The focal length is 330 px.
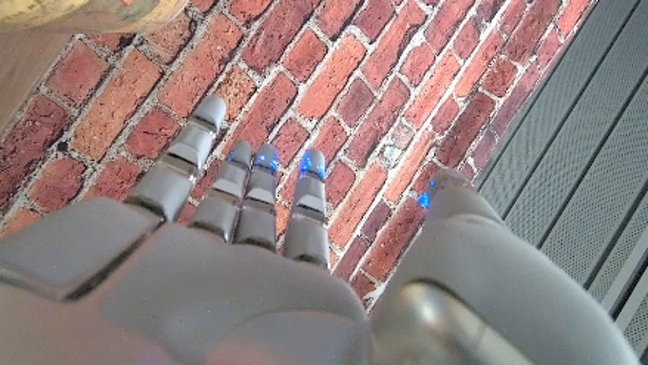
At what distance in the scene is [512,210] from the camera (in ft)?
4.946

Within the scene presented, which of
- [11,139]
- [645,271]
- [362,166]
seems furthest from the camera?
[645,271]

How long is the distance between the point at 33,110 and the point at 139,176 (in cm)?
17.7

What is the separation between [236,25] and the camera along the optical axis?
54.9 cm

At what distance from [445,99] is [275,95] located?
0.400 metres

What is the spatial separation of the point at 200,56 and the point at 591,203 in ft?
4.688

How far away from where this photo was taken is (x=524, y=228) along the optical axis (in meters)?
1.438

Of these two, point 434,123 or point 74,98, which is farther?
point 434,123

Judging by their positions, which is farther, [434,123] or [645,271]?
[645,271]

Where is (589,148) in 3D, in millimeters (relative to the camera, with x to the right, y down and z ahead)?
(1029, -128, 1411)

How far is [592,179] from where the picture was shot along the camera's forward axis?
1347 mm

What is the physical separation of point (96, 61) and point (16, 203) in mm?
240

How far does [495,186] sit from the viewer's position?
1.620m

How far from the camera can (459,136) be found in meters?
0.797

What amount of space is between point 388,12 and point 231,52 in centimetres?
33.0

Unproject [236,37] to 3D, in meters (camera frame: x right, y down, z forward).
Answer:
(-0.154, -0.235, 0.551)

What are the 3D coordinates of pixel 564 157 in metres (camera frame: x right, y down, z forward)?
(0.972, -0.100, 1.462)

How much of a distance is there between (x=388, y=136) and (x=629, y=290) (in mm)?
979

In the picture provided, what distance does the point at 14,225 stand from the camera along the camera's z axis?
0.466 m

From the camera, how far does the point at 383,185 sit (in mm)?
739

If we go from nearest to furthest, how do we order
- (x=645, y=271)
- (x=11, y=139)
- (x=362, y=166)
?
1. (x=11, y=139)
2. (x=362, y=166)
3. (x=645, y=271)

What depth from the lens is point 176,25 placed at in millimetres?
510

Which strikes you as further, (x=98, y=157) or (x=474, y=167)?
(x=474, y=167)
